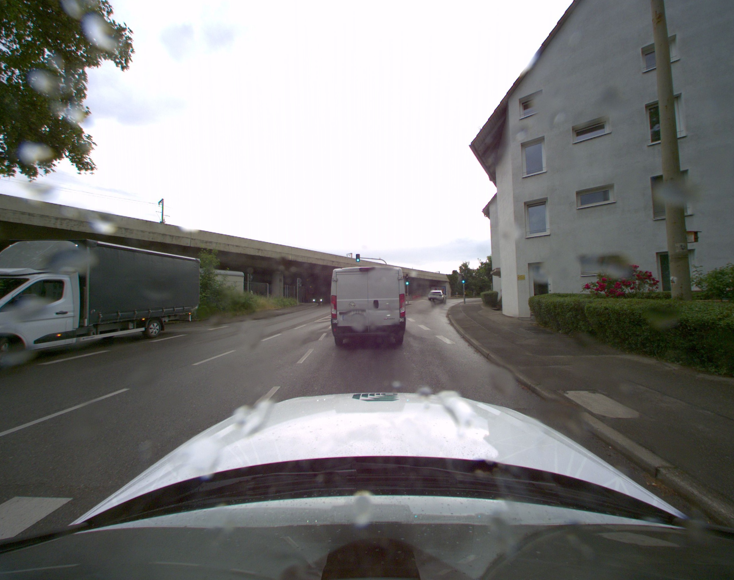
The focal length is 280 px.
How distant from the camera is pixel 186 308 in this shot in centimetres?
1222

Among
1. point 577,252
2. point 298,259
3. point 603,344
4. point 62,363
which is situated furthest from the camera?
point 298,259

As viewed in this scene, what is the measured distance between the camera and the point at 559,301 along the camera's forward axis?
7.99m

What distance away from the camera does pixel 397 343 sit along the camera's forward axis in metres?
7.60

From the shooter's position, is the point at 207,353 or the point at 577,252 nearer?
the point at 207,353

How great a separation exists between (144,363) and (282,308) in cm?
2029

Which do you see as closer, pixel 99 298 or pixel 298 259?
pixel 99 298

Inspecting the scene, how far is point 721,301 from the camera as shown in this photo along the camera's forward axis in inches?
173

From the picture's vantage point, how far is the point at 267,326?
1342cm

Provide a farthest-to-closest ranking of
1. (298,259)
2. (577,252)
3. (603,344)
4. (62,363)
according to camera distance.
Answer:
(298,259)
(577,252)
(62,363)
(603,344)

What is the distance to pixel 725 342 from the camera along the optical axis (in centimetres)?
387

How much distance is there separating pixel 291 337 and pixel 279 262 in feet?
95.2

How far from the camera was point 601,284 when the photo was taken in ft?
24.1

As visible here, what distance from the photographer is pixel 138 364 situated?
6.34 meters

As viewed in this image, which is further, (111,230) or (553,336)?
(111,230)

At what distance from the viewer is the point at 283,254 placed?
34497 millimetres

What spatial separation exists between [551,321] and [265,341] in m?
9.33

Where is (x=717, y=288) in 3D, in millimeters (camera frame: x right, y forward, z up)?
(6665, 5152, 21)

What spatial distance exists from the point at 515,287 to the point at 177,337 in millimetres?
14227

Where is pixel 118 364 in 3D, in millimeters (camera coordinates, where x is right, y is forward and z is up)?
(-5734, 6500, -1705)

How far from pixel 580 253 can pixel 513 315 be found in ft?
12.3

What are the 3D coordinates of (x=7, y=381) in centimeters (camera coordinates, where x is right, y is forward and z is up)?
(-820, 646, -207)

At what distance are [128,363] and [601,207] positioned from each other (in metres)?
16.0
